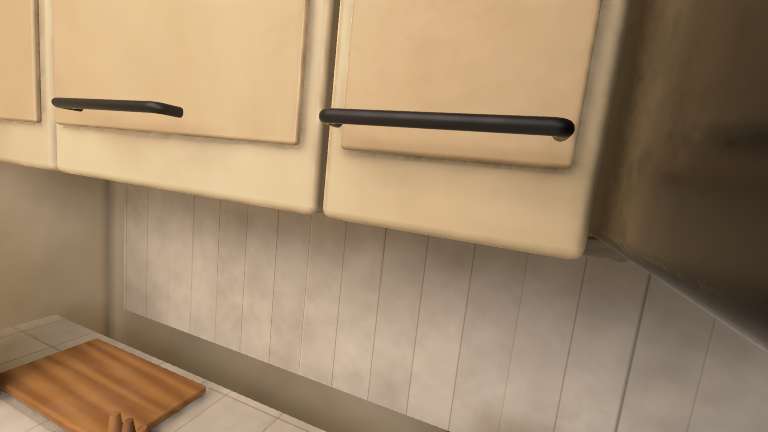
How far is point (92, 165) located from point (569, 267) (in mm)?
1027

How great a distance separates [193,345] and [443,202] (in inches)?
61.07

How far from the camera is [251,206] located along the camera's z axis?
1.085 m

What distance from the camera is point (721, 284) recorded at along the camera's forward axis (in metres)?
0.151

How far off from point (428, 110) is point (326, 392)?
1.197 metres

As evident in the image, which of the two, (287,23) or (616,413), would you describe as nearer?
(287,23)

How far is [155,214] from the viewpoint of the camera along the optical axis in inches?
49.42

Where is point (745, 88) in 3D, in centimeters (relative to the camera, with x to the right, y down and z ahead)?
(16.7, -5.9, 15.6)

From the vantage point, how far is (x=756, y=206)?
5.37 inches

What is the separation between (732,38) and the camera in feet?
0.566

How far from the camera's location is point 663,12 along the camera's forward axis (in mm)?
279

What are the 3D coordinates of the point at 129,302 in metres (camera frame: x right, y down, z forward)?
(-1.025, 0.348, 1.356)

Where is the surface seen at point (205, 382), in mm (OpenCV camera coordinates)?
(-532, 496, 1003)

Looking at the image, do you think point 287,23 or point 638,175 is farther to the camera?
point 287,23

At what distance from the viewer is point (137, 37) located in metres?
0.575

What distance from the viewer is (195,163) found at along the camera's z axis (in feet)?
1.858

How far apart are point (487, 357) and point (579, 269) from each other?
31.0 cm

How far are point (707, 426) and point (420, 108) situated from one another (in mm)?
887

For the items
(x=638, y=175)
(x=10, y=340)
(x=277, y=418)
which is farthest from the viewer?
(x=10, y=340)

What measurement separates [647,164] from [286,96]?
1.388ft

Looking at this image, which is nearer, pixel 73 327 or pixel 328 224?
pixel 328 224

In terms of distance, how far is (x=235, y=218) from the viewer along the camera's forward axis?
1.114 meters

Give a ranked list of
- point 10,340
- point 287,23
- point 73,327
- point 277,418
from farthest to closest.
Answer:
1. point 73,327
2. point 10,340
3. point 277,418
4. point 287,23
